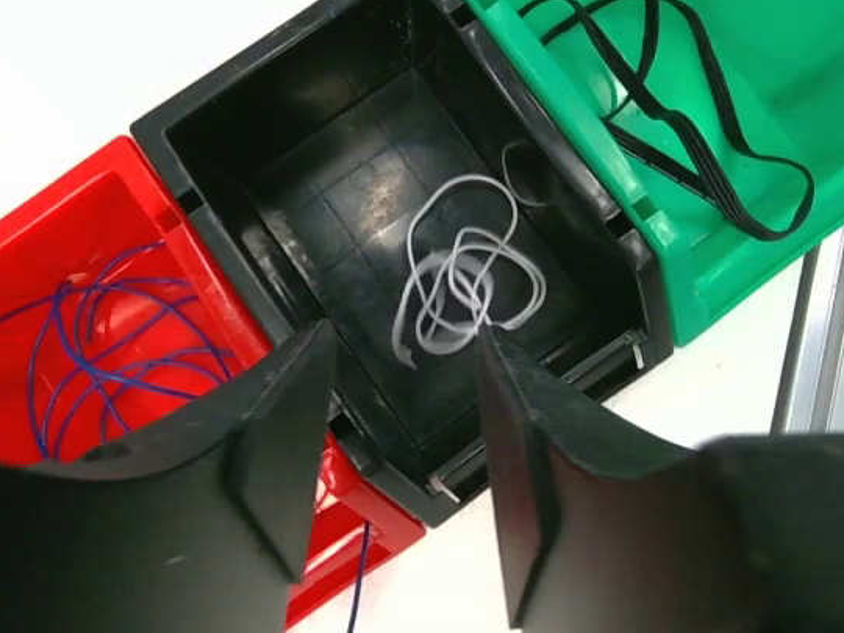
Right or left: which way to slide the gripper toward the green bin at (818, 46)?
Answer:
right
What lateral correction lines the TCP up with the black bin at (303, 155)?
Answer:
0.050 m left
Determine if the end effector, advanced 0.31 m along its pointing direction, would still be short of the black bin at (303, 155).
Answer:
no
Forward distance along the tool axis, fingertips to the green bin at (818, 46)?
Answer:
0.133 m
